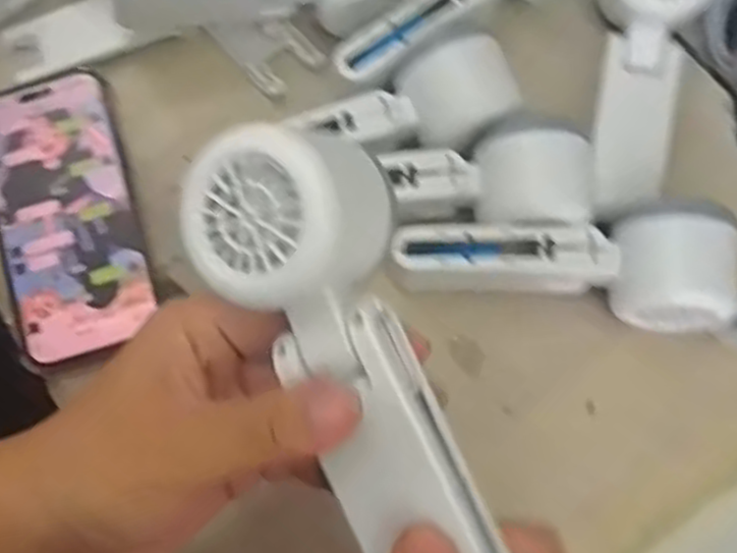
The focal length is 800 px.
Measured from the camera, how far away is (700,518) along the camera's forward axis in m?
0.422

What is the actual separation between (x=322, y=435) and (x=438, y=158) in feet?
0.686

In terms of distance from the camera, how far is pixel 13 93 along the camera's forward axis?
1.441ft

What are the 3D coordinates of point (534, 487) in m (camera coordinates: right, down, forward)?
(0.084, 0.108, 0.425)

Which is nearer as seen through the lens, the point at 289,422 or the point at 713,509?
the point at 289,422

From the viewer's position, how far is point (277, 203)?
0.243 metres

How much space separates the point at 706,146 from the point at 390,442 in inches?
12.17

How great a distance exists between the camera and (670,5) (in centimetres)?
44.1

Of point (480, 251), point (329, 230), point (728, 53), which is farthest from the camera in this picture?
point (728, 53)

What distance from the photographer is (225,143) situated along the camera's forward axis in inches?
9.82

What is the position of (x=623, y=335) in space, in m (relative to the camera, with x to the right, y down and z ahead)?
(0.132, 0.031, 0.437)

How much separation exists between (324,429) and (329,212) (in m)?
0.066

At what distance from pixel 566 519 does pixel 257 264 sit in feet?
0.835

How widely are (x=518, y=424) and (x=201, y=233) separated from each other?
24.1cm

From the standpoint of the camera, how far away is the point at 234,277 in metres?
0.250

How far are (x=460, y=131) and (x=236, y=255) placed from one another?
206 millimetres

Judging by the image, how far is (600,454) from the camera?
42.6 cm

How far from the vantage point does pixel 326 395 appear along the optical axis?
0.808 feet

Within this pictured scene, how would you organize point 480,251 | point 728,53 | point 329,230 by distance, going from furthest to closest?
point 728,53, point 480,251, point 329,230

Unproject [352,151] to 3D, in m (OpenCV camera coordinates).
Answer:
(-0.005, -0.040, 0.259)

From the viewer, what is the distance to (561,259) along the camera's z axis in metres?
0.409

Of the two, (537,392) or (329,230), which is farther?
(537,392)

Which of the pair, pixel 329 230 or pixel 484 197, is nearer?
pixel 329 230
